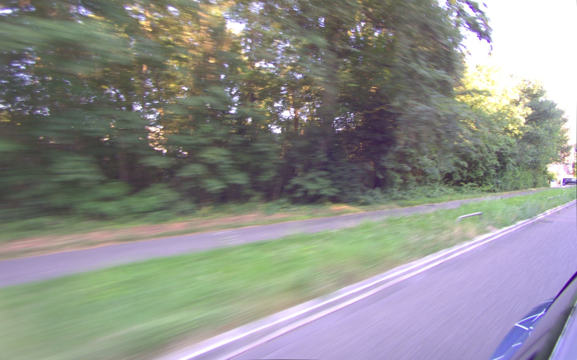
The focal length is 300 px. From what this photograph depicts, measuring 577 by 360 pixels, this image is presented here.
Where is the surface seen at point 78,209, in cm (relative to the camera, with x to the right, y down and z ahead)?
(-537, 82, 779)

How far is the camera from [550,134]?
1237 inches

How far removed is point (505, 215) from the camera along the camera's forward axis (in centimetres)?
944

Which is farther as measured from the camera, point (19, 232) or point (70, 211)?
point (70, 211)

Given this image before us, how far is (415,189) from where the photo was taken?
727 inches

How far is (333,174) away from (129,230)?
803 cm

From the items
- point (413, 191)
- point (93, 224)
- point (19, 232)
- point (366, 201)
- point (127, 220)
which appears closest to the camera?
point (19, 232)

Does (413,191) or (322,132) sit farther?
(413,191)

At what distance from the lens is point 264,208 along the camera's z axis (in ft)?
34.7

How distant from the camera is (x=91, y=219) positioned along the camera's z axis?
7.99 m

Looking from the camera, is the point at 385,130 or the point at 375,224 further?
the point at 385,130

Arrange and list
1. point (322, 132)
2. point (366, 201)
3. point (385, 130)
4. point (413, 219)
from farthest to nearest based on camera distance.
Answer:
point (385, 130) → point (366, 201) → point (322, 132) → point (413, 219)

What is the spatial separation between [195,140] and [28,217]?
4.78m

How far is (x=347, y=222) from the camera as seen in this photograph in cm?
893

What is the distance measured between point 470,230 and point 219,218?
6.72m

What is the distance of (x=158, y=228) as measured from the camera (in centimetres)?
769

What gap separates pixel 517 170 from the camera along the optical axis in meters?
28.5

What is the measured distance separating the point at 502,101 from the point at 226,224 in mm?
30030

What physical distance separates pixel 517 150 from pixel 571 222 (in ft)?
68.2

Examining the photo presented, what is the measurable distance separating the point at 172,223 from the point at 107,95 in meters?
3.57

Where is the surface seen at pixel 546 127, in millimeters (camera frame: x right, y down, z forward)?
(29447, -5356, 33493)

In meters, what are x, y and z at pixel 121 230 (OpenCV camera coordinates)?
(-3.85, 1.23, 7.02)

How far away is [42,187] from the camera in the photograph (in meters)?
6.93
